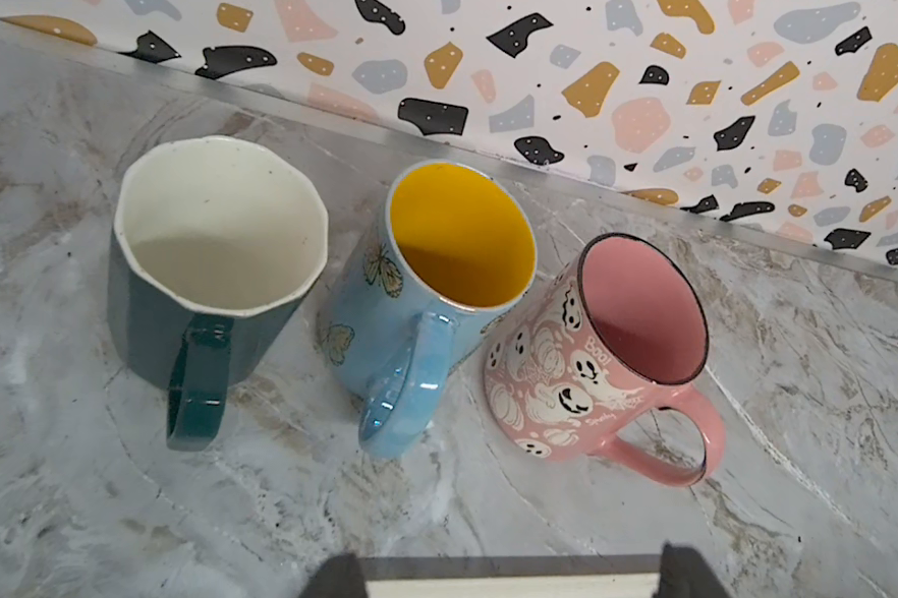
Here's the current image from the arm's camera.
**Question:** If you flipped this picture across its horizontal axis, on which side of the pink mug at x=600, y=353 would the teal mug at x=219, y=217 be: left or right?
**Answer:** left

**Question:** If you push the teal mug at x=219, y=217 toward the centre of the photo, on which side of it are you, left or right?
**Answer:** left

